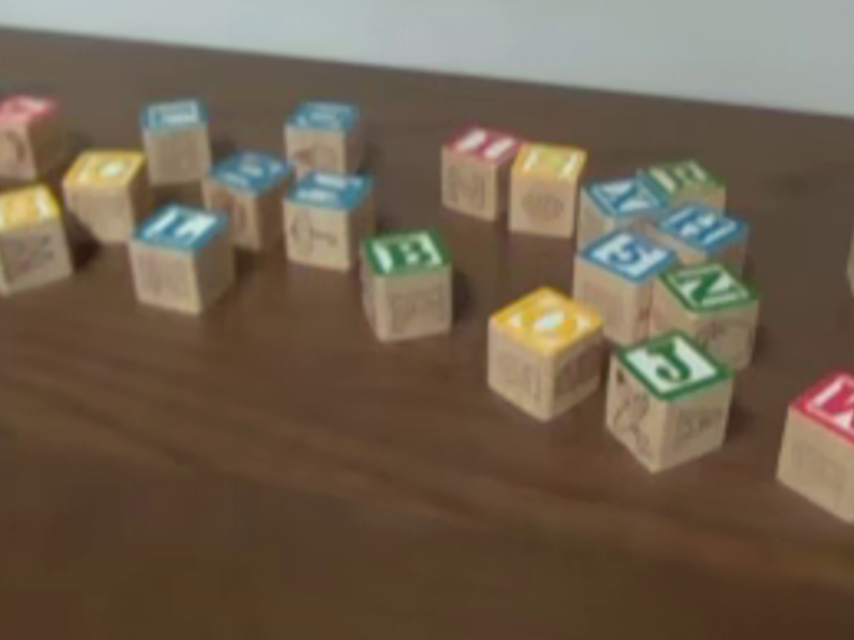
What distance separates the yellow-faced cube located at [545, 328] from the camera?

It's roughly 14.7 inches from the lens.

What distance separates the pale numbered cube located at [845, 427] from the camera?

It's roughly 13.0 inches from the lens.

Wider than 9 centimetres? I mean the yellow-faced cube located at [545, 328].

no

